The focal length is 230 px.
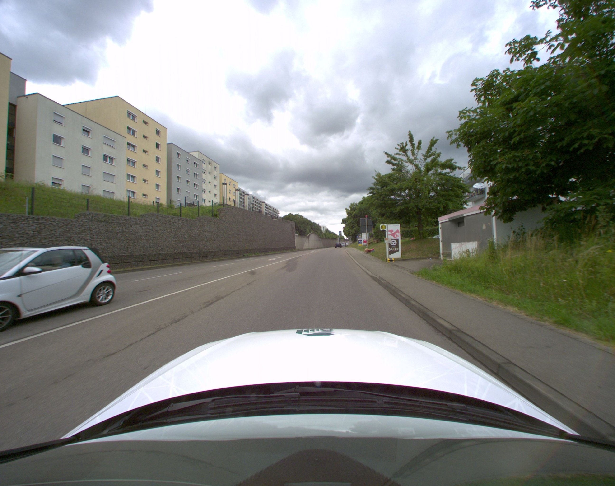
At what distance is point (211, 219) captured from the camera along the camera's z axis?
2378cm

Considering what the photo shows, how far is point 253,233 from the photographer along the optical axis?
32575 millimetres

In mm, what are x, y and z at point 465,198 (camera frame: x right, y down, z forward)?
(10876, -2996, 16272)

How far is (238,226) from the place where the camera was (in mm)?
28861

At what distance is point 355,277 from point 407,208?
35.7 ft

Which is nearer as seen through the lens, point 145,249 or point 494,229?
point 494,229

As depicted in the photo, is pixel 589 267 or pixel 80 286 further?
pixel 80 286

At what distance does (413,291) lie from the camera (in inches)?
243

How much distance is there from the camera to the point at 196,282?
8.96 metres

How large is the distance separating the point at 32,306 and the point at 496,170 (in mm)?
11446

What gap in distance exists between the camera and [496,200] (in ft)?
28.0

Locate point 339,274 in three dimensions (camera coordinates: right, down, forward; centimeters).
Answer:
(127, 149, 1066)

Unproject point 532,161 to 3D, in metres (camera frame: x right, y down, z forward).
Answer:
(5.88, -2.10, 6.14)

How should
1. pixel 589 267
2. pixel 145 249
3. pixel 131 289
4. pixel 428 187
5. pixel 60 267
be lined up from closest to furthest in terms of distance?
pixel 589 267 < pixel 60 267 < pixel 131 289 < pixel 145 249 < pixel 428 187

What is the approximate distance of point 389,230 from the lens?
650 inches

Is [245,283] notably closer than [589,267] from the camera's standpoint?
No

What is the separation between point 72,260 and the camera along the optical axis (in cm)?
567

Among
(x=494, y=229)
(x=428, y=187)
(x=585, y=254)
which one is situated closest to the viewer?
(x=585, y=254)

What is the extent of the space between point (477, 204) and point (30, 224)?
67.0 ft

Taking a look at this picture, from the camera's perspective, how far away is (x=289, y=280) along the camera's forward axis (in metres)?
9.17

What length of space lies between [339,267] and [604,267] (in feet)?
34.2

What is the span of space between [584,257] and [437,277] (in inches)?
134

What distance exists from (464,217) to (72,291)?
49.5ft
